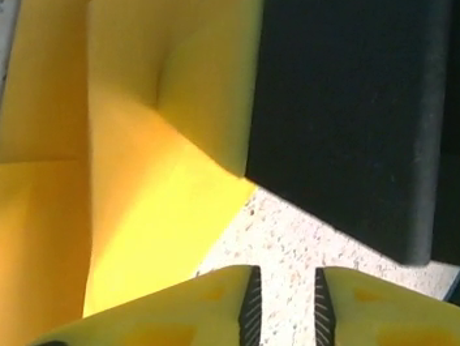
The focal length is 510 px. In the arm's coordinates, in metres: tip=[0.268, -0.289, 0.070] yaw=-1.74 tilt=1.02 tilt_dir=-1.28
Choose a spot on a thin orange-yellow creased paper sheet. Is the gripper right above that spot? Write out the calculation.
Thin orange-yellow creased paper sheet: pixel (103, 210)
Where the gripper would land: (94, 226)
Offset right in the image ≈ 0.002 m
Offset up in the image ≈ 0.003 m
Image right, in the arm's axes = (cos(yaw), sin(yaw)) = (cos(-1.74), sin(-1.74)) = (-0.168, -0.986)
Image up, in the arm's axes = (-sin(yaw), cos(yaw)) = (0.986, -0.168)
Move = offset right · image right + offset up · image up = 0.002 · (-0.168, -0.986) + 0.003 · (0.986, -0.168) = (0.003, -0.002) m
Goal = tip + move = (0.268, -0.289) + (0.003, -0.002) = (0.271, -0.291) m
Length of the move = √(0.003² + (-0.002)²) = 0.004 m
Lined up (within 0.02 m)? 0.004 < 0.02, so yes
